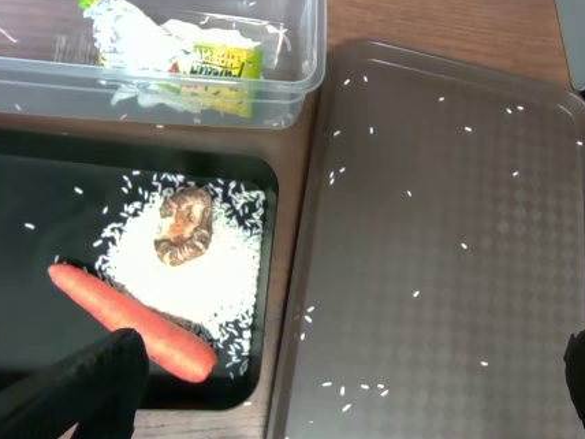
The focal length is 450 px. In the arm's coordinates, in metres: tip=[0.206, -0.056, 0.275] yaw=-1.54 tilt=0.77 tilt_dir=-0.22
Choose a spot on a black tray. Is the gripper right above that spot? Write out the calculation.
Black tray: pixel (3, 324)
Spot straight below the gripper: (274, 330)
Offset right in the picture ≈ -0.193 m
Offset up in the picture ≈ 0.001 m
Picture right, in the arm's axes = (cos(yaw), sin(yaw)) = (cos(-1.54), sin(-1.54)) = (0.031, -1.000)
Picture up, in the arm's axes = (-sin(yaw), cos(yaw)) = (1.000, 0.031)
Move = offset right · picture right + offset up · picture up = -0.193 · (0.031, -1.000) + 0.001 · (1.000, 0.031) = (-0.005, 0.193) m
Target = tip + move = (0.206, -0.056) + (-0.005, 0.193) = (0.201, 0.137) m
Distance to move = √((-0.005)² + 0.193²) = 0.193 m
Lined up (within 0.02 m)? 0.193 ≥ 0.02, so no
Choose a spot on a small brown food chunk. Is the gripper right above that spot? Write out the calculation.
Small brown food chunk: pixel (182, 242)
Spot straight below the gripper: (274, 330)
Offset right in the picture ≈ -0.074 m
Offset up in the picture ≈ 0.063 m
Picture right, in the arm's axes = (cos(yaw), sin(yaw)) = (cos(-1.54), sin(-1.54)) = (0.031, -1.000)
Picture up, in the arm's axes = (-sin(yaw), cos(yaw)) = (1.000, 0.031)
Move = offset right · picture right + offset up · picture up = -0.074 · (0.031, -1.000) + 0.063 · (1.000, 0.031) = (0.061, 0.076) m
Target = tip + move = (0.206, -0.056) + (0.061, 0.076) = (0.267, 0.020) m
Distance to move = √(0.061² + 0.076²) = 0.097 m
Lined up (within 0.02 m)? 0.097 ≥ 0.02, so no
